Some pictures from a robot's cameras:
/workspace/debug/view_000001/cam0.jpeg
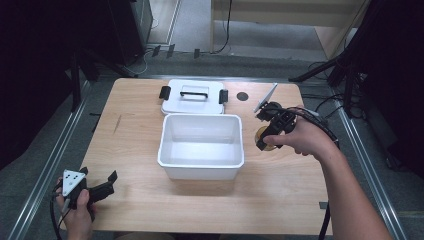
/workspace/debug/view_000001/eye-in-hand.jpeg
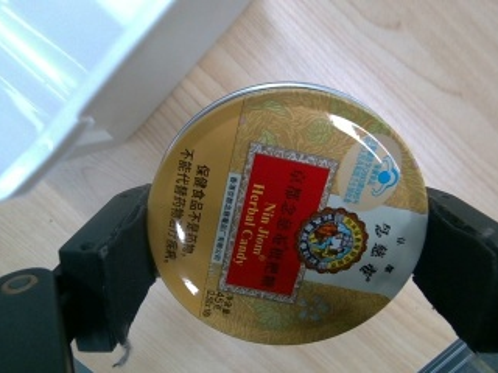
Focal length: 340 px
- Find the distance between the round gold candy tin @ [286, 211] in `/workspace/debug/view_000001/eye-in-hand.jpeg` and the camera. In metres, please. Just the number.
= 0.079
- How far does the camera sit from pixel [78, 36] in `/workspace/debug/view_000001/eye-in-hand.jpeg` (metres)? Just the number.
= 0.223
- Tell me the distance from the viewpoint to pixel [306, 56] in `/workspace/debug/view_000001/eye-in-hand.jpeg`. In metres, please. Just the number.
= 0.227
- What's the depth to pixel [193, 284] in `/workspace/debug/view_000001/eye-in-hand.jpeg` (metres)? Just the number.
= 0.085
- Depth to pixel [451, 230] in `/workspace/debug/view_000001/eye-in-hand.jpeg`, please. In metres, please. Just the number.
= 0.075
